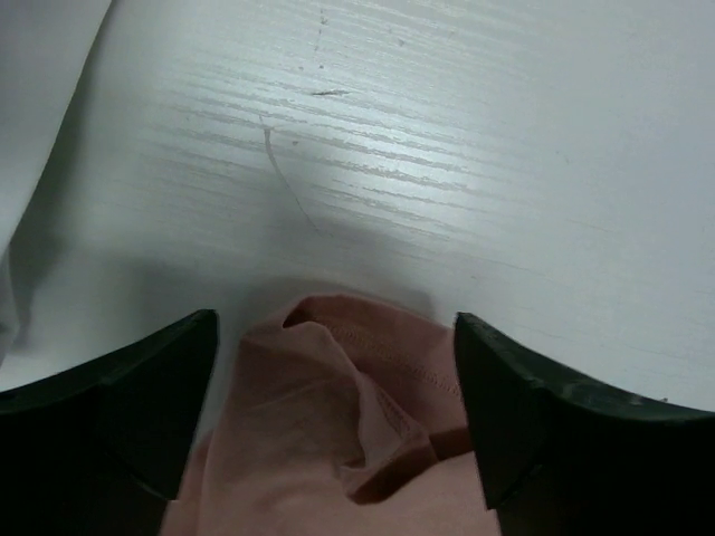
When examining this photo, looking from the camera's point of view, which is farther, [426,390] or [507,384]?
[426,390]

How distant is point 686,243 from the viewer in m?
0.17

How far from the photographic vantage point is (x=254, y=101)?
0.472 feet

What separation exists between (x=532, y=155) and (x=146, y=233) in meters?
0.14

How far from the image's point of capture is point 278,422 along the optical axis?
16.7 centimetres

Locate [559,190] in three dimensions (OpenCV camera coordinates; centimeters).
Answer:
(7.8, -3.1, 16.2)

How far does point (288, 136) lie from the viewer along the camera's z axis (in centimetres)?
14.8

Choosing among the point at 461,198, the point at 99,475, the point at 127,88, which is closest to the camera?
the point at 99,475

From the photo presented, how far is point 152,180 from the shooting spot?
145mm

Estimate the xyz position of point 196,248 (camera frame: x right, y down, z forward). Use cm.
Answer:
(-5.3, -0.8, 15.2)

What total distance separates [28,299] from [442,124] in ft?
0.51

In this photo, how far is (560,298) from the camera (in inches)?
6.79

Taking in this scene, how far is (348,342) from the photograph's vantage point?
16.3 centimetres

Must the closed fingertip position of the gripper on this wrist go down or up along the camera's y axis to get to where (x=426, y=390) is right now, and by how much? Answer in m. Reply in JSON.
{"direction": "down", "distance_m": 0.029}

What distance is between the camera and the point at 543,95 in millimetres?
154

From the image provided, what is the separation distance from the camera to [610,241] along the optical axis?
0.17 meters

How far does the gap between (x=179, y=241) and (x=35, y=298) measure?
0.176 ft

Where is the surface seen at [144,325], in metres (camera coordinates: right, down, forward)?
(-0.073, 0.019, 0.156)

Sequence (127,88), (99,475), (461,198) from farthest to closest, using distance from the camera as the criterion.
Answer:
(461,198)
(127,88)
(99,475)

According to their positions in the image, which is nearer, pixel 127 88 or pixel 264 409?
pixel 127 88

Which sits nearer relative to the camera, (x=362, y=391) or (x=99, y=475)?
(x=99, y=475)

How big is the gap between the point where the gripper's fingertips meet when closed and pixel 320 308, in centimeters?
1.2

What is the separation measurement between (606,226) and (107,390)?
0.17 m

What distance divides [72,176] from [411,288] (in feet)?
0.40

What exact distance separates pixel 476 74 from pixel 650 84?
2.60 inches

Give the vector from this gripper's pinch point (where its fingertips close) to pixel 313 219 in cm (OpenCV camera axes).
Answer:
(-0.7, -3.5, 0.5)

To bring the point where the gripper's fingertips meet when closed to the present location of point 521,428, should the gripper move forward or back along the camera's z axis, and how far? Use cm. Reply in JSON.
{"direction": "back", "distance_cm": 6.0}
